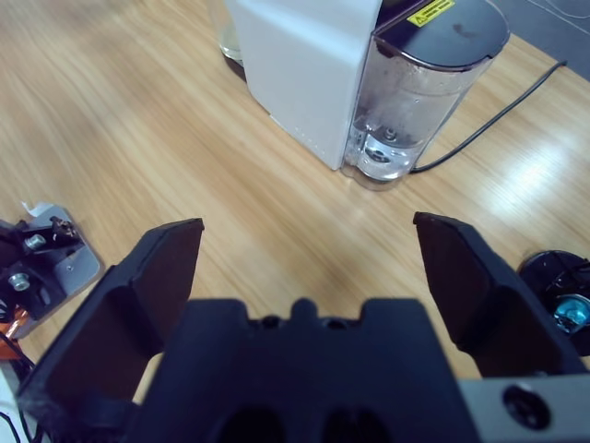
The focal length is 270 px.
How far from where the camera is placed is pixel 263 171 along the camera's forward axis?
34.3 cm

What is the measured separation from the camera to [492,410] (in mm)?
43

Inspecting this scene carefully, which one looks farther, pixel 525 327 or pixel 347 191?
pixel 347 191

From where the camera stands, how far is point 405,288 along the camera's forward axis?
0.292m

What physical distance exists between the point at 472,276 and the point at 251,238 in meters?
0.254

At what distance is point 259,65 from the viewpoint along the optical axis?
0.316 meters

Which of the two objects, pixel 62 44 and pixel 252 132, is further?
pixel 62 44

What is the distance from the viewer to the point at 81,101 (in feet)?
1.252

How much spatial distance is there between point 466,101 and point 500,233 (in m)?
0.202

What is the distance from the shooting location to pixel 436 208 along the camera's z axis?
0.327 meters

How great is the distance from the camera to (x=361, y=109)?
0.808ft

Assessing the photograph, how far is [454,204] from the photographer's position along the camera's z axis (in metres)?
0.330

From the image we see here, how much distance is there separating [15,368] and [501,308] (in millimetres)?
419

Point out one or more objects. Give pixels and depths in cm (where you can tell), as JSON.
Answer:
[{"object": "black cable", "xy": [501, 113]}, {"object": "white coffee machine", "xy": [304, 65], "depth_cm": 25.4}]

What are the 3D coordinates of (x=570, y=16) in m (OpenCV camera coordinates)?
(1.803, -1.473, 1.701)

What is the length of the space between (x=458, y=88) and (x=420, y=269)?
0.585ft

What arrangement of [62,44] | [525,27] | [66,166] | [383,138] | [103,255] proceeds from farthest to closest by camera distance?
[525,27]
[62,44]
[66,166]
[103,255]
[383,138]

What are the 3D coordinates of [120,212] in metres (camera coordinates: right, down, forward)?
(-0.214, -0.026, 0.320)
